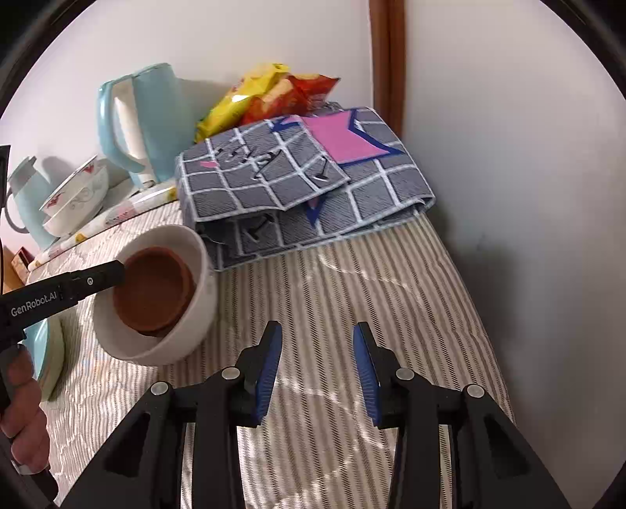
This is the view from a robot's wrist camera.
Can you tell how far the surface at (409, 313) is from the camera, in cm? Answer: 18.3
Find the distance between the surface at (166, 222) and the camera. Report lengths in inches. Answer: 10.9
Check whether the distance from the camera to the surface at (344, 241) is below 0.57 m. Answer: yes
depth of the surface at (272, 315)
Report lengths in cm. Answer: 19.1
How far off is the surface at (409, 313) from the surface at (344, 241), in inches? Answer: 3.6
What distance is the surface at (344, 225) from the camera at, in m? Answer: 0.229
